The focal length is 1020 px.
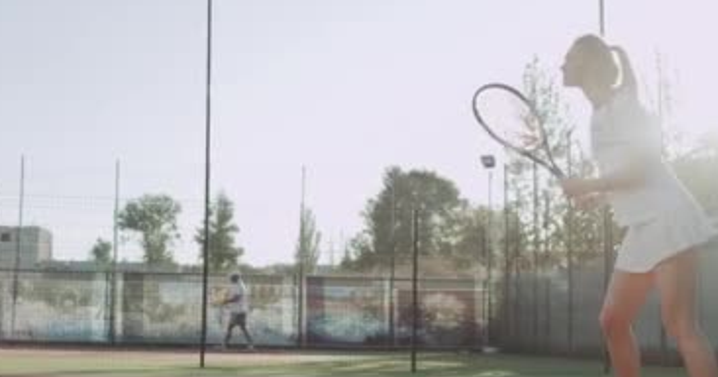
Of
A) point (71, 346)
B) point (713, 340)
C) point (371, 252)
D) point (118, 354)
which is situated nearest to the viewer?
point (713, 340)

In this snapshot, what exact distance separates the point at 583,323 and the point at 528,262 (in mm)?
5276

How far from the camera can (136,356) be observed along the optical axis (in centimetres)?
1844

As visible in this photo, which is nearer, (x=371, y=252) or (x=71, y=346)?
(x=71, y=346)

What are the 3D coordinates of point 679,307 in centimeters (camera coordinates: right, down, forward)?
(136, 50, 440)

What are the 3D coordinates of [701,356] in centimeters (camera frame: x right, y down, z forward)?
(143, 70, 432)

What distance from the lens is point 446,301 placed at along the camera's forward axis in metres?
25.6

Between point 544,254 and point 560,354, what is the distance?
4375 mm

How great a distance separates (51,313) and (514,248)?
11.1 m

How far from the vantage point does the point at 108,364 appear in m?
14.7

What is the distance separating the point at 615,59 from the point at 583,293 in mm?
16218

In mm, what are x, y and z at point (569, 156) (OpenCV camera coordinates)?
(4848, -746, 23711)

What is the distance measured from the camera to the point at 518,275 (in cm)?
2317

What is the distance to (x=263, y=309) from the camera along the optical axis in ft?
83.2

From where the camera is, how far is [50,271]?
2438cm

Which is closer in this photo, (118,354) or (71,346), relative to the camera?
(118,354)

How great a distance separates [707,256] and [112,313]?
555 inches

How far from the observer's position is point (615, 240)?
69.0 ft

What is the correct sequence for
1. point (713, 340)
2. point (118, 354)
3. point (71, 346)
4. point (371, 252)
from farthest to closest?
1. point (371, 252)
2. point (71, 346)
3. point (118, 354)
4. point (713, 340)

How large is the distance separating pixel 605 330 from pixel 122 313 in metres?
21.0

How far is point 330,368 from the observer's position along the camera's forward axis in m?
14.8

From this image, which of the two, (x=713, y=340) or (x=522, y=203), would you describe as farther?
(x=522, y=203)

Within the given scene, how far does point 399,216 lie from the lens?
2758 inches
